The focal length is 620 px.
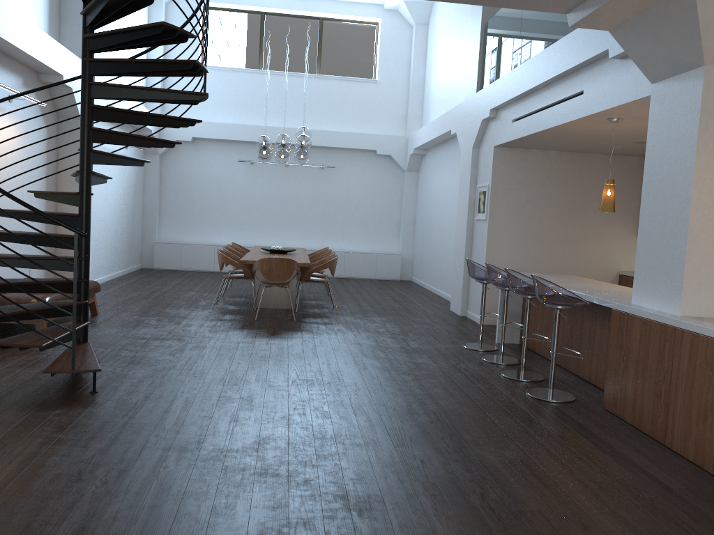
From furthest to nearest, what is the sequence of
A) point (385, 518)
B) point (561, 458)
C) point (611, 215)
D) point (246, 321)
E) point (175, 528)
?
point (611, 215) → point (246, 321) → point (561, 458) → point (385, 518) → point (175, 528)

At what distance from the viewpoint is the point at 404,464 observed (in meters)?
3.58

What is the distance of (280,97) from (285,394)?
10.7 metres

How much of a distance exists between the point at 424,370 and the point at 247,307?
394cm

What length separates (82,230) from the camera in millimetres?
5294

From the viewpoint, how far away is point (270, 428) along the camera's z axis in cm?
405

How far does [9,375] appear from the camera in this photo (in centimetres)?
492

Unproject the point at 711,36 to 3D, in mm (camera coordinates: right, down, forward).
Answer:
(2251, -1468, 3926)

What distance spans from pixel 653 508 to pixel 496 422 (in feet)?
4.47

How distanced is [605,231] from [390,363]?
4.53 meters

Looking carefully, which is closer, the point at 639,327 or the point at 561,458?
the point at 561,458

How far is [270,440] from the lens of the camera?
382 centimetres

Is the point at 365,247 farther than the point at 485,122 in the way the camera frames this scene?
Yes

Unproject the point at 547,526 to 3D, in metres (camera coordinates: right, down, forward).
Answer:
(0.90, 1.23, 2.92)

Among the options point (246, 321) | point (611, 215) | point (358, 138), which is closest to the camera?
point (246, 321)

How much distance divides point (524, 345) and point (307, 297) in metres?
5.39

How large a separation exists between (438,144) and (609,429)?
896 centimetres

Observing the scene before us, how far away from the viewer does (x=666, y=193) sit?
4446 millimetres

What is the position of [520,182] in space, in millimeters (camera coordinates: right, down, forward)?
(2291, -1187, 8663)

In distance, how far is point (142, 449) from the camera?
141 inches

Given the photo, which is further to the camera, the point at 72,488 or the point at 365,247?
the point at 365,247

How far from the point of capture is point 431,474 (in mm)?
3450

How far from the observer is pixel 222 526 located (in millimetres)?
2755
